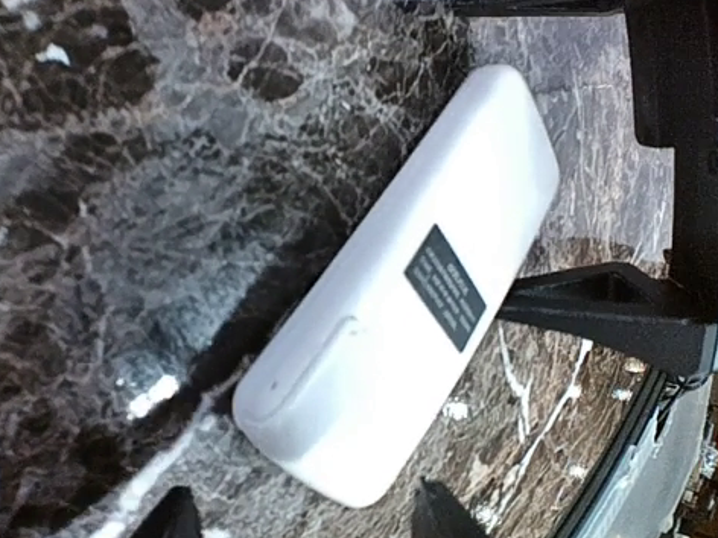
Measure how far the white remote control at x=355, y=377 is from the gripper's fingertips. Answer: Approximately 32 mm.
